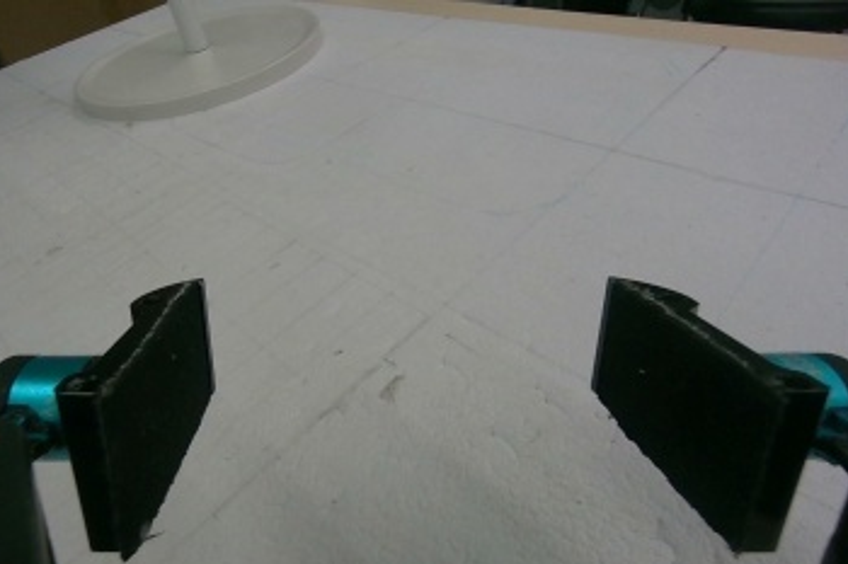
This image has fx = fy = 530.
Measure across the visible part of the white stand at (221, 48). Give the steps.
Physical span ≈ 20.6 cm
Opposite edges: (84, 76), (317, 29)
Apparent span = √((317 - 84)² + (76 - 29)²) = 238 px
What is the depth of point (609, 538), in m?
0.12
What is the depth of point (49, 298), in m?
0.24
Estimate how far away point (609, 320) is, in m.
0.10
